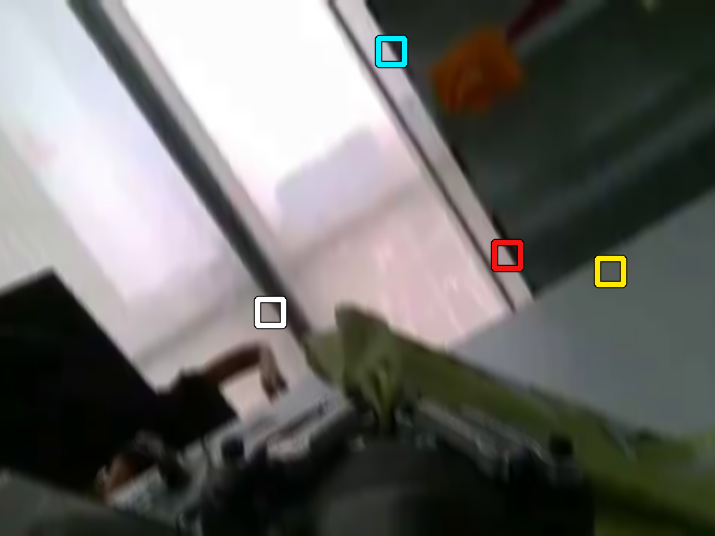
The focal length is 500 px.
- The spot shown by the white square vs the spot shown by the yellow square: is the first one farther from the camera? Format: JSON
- {"answer": true}
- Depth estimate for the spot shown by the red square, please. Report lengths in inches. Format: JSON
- {"answer_in": 41.7}
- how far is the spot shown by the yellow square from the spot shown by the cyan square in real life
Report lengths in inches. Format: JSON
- {"answer_in": 24.6}
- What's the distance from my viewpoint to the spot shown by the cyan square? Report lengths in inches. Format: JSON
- {"answer_in": 38.3}
